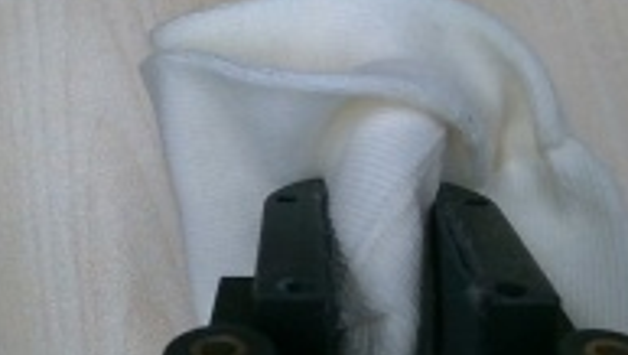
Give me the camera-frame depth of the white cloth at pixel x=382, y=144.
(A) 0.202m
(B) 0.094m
B
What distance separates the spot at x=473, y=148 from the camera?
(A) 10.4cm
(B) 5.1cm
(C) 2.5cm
A
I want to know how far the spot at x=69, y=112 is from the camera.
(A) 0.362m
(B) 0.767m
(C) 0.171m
C
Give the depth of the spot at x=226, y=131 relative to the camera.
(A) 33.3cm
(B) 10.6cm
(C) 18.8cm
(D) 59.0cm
B
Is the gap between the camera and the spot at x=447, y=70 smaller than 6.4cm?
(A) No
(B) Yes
A
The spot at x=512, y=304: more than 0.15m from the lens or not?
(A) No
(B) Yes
A
